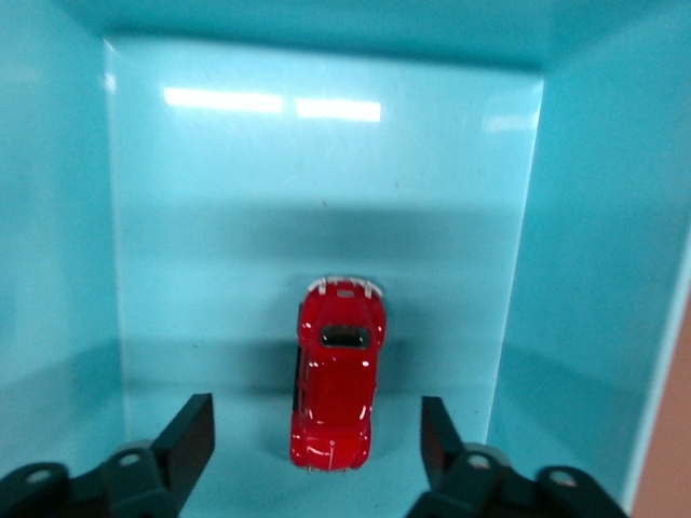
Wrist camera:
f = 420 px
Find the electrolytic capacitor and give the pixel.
electrolytic capacitor not found

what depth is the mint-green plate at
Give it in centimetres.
no mint-green plate visible

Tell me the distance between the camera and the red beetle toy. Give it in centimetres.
around 20.2 cm

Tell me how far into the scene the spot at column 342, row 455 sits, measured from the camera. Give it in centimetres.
around 21.5 cm

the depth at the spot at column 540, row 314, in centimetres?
around 21.4 cm

